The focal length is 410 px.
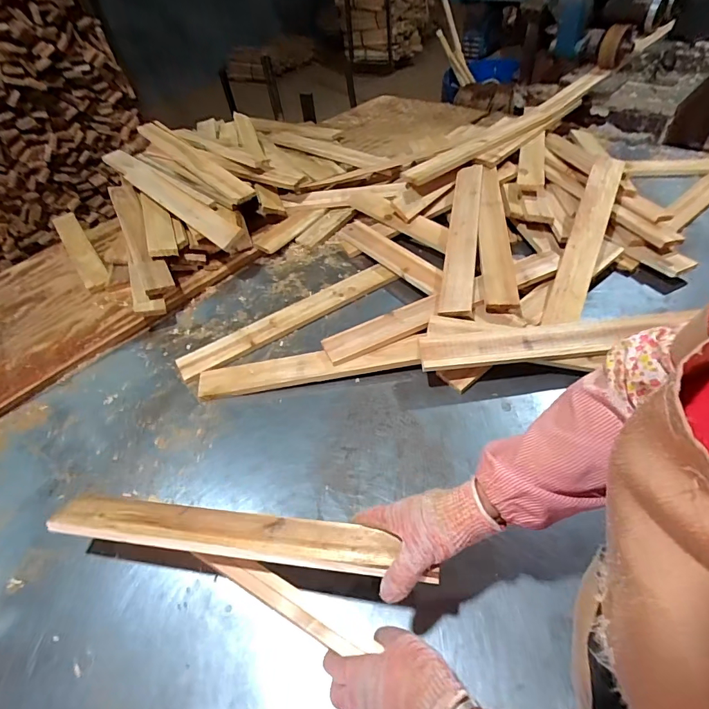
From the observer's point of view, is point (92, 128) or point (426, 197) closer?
point (426, 197)

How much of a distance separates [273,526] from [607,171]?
0.860m

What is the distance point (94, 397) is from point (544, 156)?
1.089 metres

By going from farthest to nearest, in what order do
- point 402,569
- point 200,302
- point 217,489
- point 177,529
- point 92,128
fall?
point 92,128, point 200,302, point 217,489, point 177,529, point 402,569

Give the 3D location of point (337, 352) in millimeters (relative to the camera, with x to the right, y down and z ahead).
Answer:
(-31, -3, 738)

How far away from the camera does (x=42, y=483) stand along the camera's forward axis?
2.160ft

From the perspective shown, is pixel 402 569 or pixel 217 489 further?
pixel 217 489

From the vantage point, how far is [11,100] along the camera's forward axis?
1587 millimetres

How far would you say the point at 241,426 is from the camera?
28.05 inches

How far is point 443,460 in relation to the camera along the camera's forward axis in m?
0.620

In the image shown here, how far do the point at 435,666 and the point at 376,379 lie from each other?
433 mm

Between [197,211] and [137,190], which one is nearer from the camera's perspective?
[197,211]

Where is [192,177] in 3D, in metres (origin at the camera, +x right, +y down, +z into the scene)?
(-0.424, -0.461, 1.076)

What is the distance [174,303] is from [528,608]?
33.30 inches

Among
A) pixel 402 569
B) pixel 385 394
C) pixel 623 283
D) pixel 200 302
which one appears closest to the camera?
pixel 402 569

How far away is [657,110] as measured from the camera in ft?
3.335

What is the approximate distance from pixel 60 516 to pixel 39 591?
122 mm

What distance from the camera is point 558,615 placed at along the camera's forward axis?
480 mm

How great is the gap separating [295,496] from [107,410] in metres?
0.396

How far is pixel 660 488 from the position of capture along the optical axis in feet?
0.617

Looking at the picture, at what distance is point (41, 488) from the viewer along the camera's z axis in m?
0.653

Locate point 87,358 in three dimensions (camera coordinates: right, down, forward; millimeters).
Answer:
(-532, 8, 821)

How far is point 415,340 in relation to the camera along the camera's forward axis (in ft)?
2.408
